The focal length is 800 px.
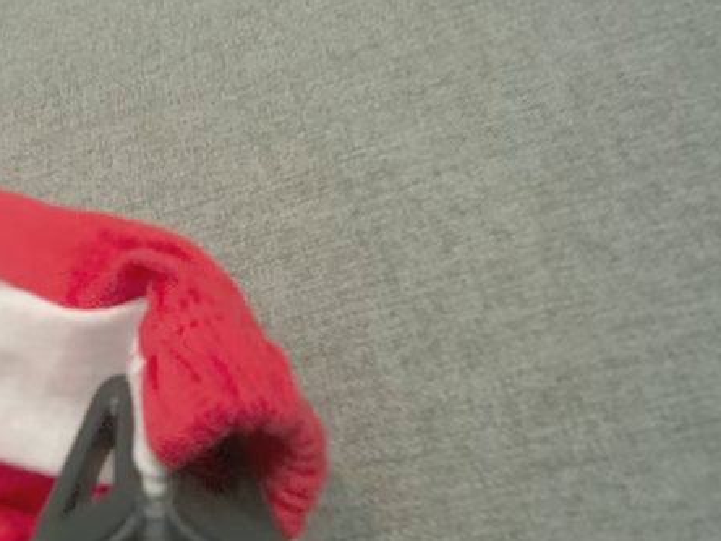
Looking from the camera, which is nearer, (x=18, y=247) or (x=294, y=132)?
(x=18, y=247)

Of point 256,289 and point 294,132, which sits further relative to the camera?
point 294,132

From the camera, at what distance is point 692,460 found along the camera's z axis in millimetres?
113

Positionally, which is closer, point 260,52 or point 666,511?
point 666,511

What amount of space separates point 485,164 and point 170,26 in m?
0.094

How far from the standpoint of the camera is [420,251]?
0.140m

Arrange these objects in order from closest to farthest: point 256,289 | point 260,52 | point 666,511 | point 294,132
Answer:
1. point 666,511
2. point 256,289
3. point 294,132
4. point 260,52

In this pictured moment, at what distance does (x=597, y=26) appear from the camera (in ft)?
0.561

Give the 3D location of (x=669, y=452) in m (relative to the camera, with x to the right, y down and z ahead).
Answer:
(0.038, 0.023, 0.114)

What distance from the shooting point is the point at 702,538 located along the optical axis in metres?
0.107

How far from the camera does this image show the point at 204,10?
8.00 inches

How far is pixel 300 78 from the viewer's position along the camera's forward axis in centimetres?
17.6

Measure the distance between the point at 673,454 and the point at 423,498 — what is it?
1.21 inches

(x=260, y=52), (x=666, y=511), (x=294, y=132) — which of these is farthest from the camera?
(x=260, y=52)

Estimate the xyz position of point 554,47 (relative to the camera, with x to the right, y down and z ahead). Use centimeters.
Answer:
(3.5, -4.1, 16.9)

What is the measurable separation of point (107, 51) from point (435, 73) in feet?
0.277

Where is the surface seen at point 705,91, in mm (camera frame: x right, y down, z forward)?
(55, -29, 155)

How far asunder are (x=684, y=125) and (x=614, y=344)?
0.149ft

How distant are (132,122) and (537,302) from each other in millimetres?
96

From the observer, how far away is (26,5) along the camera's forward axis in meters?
0.231

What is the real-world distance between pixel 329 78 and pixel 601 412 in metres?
0.090

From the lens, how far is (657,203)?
140mm

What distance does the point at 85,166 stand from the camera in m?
0.169
